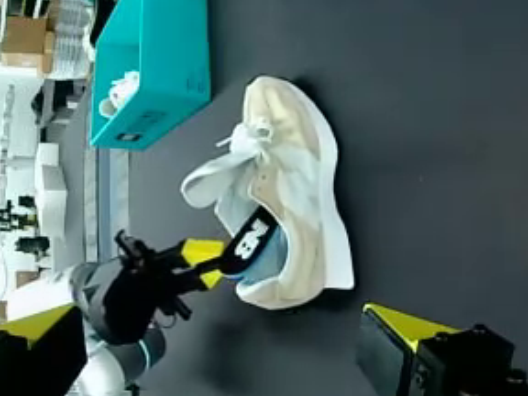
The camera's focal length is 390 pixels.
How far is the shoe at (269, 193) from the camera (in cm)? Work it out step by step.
Actual size ≈ 16.2 cm
Edge pixels: (189, 204), (332, 185)
Size in the image = √((332 - 189)² + (204 - 185)²) = 144 px
Depth = focal length · actual size / size in the image = 390 · 16.2 / 144 = 43.9 cm
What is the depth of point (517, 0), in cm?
24.0
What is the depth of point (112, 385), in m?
0.463
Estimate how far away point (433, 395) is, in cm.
6.1
